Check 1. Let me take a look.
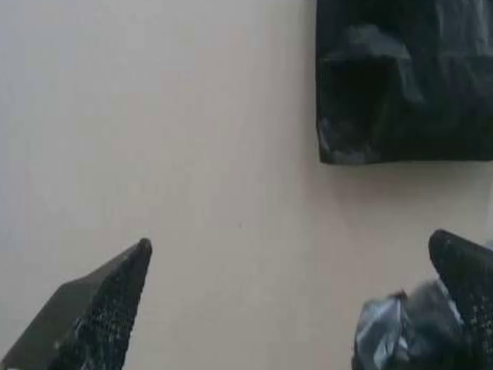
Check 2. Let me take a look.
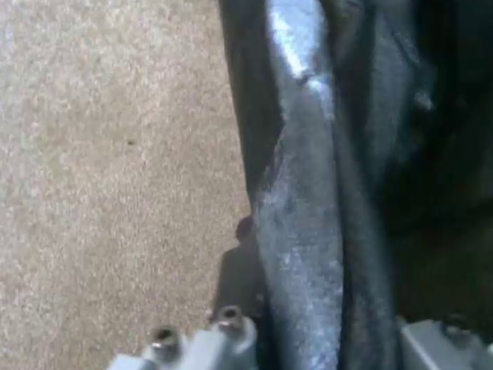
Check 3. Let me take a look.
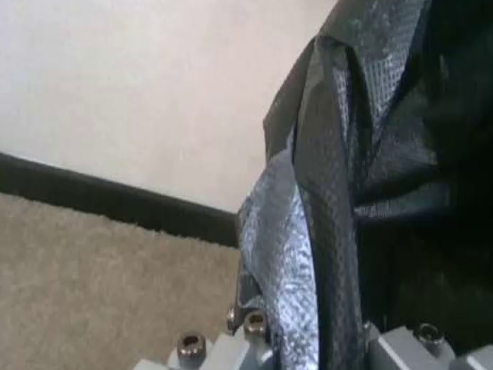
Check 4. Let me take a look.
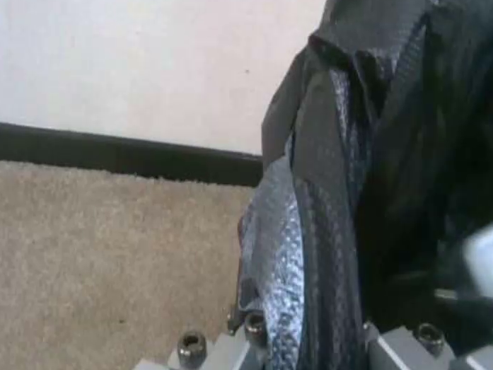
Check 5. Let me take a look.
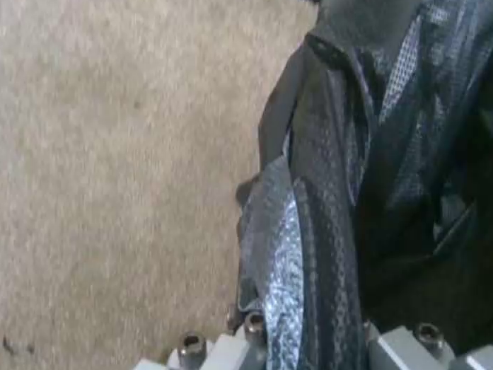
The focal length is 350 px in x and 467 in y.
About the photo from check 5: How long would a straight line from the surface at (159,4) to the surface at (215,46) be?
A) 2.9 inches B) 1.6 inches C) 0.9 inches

A) 2.9 inches

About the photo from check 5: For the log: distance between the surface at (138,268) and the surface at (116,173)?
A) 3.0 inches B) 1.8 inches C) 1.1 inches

A) 3.0 inches

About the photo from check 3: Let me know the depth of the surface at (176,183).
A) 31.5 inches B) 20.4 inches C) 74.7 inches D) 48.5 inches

B) 20.4 inches

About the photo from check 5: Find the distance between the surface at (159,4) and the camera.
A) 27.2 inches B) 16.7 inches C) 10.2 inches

B) 16.7 inches

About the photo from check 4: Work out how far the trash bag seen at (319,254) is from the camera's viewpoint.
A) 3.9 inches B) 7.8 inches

A) 3.9 inches

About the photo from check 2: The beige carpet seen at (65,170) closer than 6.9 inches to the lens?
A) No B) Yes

A) No

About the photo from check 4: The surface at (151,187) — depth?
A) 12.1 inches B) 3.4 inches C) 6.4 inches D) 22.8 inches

D) 22.8 inches

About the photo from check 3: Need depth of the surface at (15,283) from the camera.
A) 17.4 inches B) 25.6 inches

A) 17.4 inches

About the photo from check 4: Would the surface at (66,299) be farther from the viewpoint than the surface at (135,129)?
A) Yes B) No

B) No

